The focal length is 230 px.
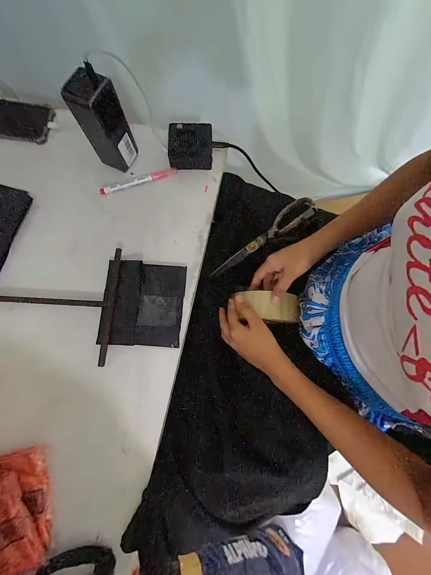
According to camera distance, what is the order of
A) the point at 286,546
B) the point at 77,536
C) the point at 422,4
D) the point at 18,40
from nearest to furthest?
1. the point at 77,536
2. the point at 422,4
3. the point at 18,40
4. the point at 286,546

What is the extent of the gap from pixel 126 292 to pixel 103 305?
0.129 ft

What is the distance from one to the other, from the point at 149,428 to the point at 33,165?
49.2cm

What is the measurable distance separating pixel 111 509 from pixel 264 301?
36.2 cm

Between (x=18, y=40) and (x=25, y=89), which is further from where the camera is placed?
(x=25, y=89)

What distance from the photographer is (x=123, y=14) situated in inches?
18.80

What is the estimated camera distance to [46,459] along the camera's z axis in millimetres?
318

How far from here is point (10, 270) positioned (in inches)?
15.22

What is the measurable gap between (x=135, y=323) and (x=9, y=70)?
0.881 meters

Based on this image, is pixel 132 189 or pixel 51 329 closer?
pixel 51 329

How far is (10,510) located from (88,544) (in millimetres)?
107

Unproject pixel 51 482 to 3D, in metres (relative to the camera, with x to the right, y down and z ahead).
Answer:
(-0.219, 0.260, 0.309)

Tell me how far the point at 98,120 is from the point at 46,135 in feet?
0.636

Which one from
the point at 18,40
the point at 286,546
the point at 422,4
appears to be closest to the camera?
the point at 422,4

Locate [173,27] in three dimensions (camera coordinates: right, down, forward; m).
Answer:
(-0.086, -0.528, 0.472)

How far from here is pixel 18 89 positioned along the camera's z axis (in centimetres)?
71.9

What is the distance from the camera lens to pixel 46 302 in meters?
0.364

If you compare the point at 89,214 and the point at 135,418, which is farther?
the point at 89,214

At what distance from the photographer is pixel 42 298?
1.198 ft

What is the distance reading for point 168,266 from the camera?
0.384 m

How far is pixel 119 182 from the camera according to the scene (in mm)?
415

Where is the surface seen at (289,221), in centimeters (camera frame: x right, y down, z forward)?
(14.0, -12.4, 43.7)

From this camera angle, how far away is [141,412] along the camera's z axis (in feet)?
1.125
